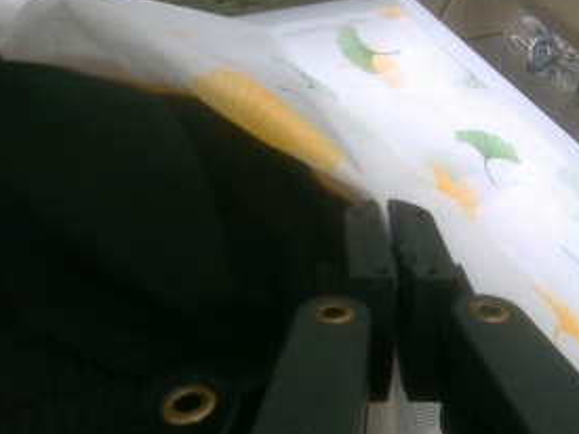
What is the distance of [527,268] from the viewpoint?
0.927 ft

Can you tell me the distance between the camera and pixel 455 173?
319mm

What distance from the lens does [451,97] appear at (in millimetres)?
374

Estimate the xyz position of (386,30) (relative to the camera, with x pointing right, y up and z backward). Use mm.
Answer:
(89, 172, -409)

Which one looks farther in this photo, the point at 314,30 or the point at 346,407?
the point at 314,30

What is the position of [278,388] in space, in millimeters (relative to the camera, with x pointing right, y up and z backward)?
(-1, -21, -56)

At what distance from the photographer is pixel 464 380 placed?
0.211 feet

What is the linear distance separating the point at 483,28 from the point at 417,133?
180.5cm

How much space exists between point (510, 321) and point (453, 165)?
27.8cm

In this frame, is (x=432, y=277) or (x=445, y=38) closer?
(x=432, y=277)

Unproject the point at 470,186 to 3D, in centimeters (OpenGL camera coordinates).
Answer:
(13.0, 2.2, -31.5)

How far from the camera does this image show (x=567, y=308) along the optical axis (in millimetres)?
271

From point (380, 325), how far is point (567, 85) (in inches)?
82.19

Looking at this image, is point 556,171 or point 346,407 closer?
point 346,407

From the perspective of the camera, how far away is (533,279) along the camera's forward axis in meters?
0.28

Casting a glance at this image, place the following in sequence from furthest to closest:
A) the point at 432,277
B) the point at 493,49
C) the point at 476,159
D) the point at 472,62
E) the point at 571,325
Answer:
the point at 493,49 > the point at 472,62 > the point at 476,159 > the point at 571,325 > the point at 432,277

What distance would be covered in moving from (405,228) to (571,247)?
0.28 meters

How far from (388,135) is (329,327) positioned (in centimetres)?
27.6

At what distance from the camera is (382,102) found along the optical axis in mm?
346

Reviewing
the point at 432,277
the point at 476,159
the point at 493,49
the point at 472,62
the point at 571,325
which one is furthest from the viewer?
the point at 493,49

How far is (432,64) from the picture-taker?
0.40 metres

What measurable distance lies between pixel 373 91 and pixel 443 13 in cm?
153.3

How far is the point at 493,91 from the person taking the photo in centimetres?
39.8
